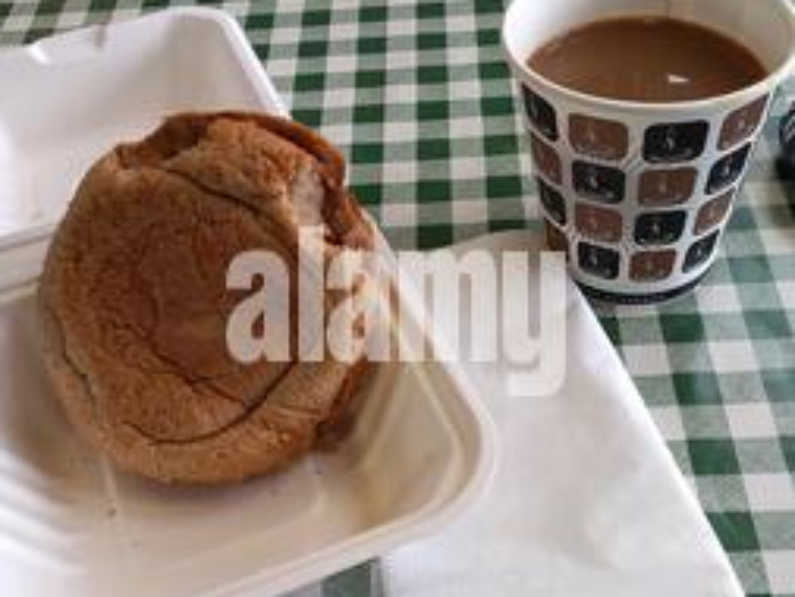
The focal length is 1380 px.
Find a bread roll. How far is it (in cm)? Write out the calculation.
Pixel: (183, 300)
Edges: (158, 479), (230, 114)
Apparent size = sqrt((230 - 158)^2 + (479 - 114)^2) = 372 px
Actual size ≈ 10.3 cm
Distance from the camera = focal length * actual size / apparent size = 1380 * 10.3 / 372 = 38.2 cm
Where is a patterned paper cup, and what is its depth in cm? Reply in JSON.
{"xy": [645, 152], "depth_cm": 38.2}
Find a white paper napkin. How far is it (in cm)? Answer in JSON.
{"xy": [570, 542], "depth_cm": 36.6}
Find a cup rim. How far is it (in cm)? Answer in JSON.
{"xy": [655, 105], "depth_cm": 37.3}
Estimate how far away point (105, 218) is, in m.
0.386
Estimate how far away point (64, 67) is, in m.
0.504
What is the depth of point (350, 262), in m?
0.382
